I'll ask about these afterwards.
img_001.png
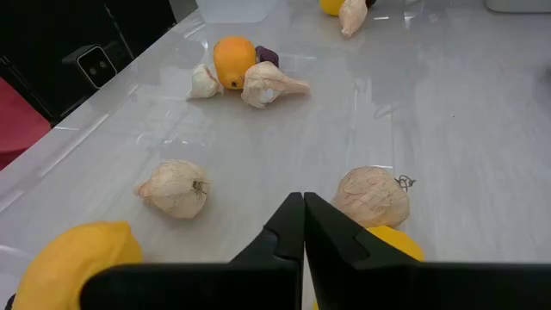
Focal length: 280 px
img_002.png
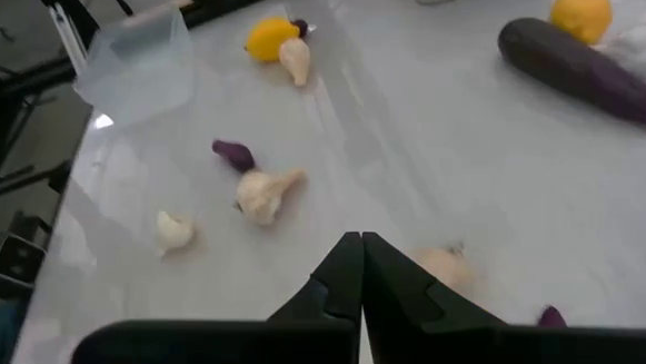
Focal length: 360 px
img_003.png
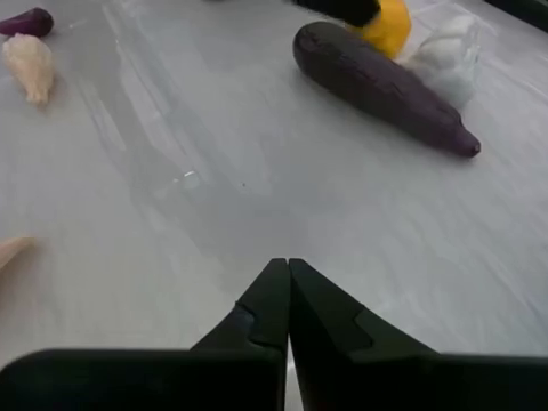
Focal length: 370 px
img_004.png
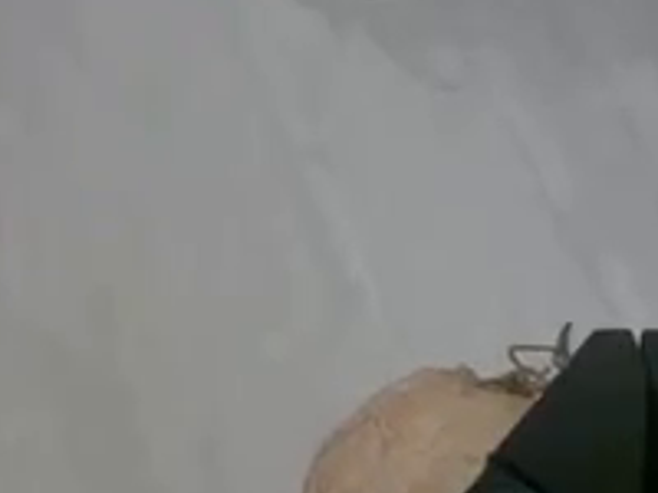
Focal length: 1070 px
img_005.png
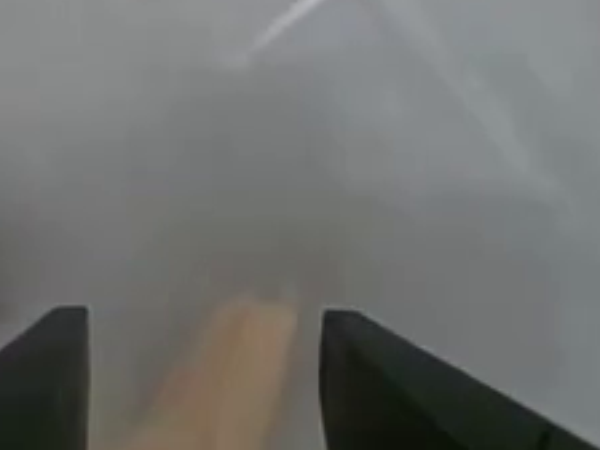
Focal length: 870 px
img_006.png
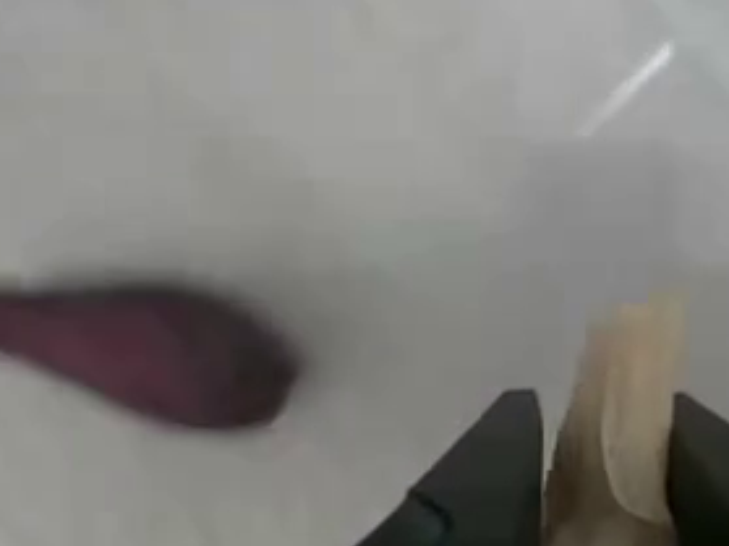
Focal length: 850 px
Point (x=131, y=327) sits 5.8 inches from the camera.
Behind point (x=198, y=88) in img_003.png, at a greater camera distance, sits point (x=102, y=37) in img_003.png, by 2.0 inches.
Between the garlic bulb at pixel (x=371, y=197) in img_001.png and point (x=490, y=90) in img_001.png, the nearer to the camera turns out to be the garlic bulb at pixel (x=371, y=197) in img_001.png.
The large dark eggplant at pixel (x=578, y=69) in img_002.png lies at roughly 11.5 inches from the camera.
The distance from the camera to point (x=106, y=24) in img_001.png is 84.6 inches.
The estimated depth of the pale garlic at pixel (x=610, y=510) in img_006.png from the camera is 3.3 inches.
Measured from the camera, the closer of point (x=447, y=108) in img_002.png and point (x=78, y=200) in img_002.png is point (x=447, y=108) in img_002.png.
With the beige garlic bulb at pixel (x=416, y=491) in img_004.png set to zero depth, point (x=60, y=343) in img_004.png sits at 2.8 inches.
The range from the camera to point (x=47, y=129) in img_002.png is 92.5 inches.
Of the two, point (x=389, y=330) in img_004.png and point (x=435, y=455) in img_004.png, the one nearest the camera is point (x=435, y=455) in img_004.png.
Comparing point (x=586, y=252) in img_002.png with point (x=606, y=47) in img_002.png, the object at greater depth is point (x=606, y=47) in img_002.png.
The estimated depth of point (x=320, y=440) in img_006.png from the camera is 6.3 inches.
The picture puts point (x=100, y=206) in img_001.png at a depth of 8.6 inches.
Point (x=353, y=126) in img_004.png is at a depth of 8.0 inches.
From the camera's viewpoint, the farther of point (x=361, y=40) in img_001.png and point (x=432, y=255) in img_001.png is point (x=361, y=40) in img_001.png.
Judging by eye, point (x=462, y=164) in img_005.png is 6.2 inches from the camera.
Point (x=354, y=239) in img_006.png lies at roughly 6.1 inches from the camera.
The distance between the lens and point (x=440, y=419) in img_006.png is 6.0 inches.
